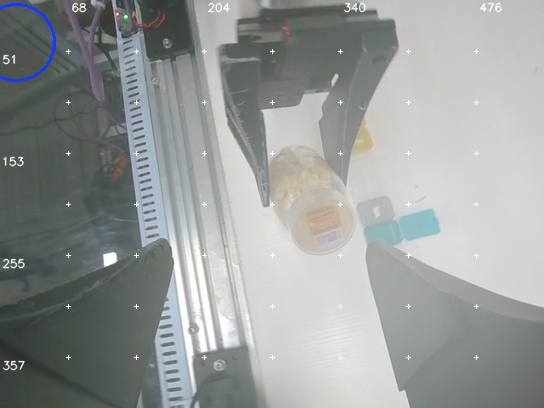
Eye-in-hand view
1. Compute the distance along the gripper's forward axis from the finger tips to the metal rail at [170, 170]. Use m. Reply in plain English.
To be level with the metal rail at [170, 170], the gripper must still advance 0.242 meters.
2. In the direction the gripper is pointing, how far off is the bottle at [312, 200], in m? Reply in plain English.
To be level with the bottle at [312, 200], the gripper must still advance 0.040 meters.
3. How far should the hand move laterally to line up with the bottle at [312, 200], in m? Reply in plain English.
Lining my fingers up with the bottle at [312, 200] takes a sideways move of 0.023 meters to the right.
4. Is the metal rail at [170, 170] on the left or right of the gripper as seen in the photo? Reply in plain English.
With respect to the fingers, the metal rail at [170, 170] is located on the left.
